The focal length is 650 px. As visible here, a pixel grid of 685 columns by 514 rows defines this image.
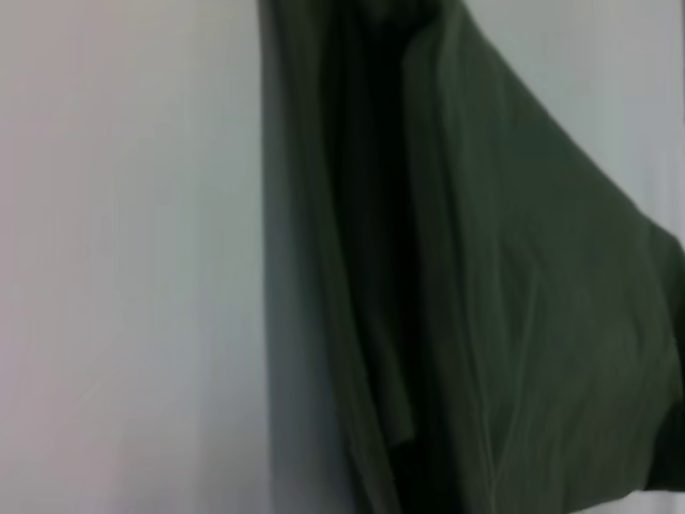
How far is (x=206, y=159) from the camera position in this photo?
17.3 centimetres

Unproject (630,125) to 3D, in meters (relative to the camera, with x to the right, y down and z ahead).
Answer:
(0.261, -0.120, 0.582)

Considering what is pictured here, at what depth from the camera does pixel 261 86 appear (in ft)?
0.63

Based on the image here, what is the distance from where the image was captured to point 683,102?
0.86 m

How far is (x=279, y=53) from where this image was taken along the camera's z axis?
198mm

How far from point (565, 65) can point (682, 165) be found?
1.574 feet

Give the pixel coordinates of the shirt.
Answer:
[514,322]

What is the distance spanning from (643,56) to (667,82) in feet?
0.45

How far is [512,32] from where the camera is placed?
1.163ft

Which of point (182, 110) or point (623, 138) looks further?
point (623, 138)

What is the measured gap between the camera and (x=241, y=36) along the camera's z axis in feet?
0.60

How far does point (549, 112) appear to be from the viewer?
15.53 inches

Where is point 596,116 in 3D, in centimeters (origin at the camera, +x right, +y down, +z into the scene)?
(19.2, -10.7, 48.5)

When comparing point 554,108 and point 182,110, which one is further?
point 554,108

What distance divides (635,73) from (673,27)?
283 millimetres

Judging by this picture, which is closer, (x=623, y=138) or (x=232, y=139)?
(x=232, y=139)

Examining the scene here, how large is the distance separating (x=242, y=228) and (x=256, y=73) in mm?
46

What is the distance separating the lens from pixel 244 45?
18.5cm
